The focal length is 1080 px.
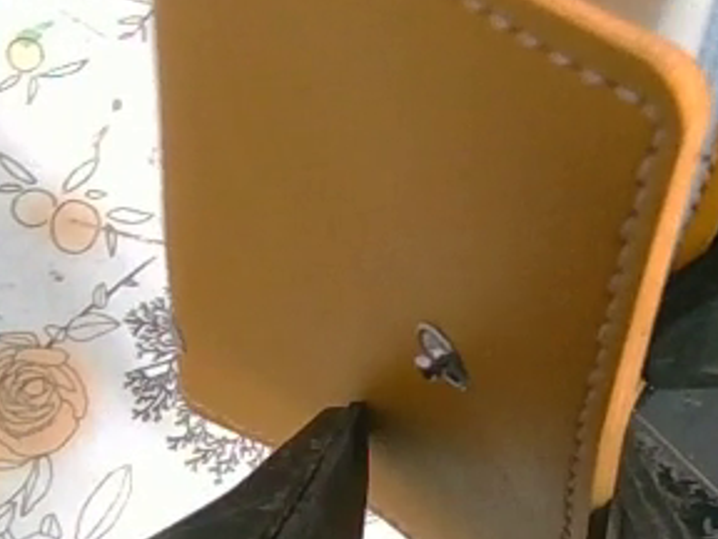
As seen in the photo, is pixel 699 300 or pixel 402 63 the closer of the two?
pixel 402 63

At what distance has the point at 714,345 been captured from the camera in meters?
0.130

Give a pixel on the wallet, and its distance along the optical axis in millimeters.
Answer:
(430, 193), 113 millimeters

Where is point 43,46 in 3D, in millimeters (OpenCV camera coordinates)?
(-74, -53, 268)

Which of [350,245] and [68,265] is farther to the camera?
[68,265]

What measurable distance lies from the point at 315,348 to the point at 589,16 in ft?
0.238

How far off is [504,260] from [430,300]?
0.015 m

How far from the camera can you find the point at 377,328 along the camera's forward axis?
0.439 ft

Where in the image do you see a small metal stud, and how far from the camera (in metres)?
(437, 353), 0.127 metres

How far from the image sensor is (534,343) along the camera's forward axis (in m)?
0.112

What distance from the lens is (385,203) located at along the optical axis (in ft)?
0.392

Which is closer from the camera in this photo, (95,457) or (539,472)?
(539,472)

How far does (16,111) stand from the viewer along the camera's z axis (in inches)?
10.38

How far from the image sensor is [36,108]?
0.266 metres

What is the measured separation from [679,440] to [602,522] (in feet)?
0.750

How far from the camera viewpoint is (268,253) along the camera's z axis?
0.144 meters

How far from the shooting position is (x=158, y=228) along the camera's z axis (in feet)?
0.899

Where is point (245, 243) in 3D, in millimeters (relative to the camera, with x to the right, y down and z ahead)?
(-15, -3, 147)
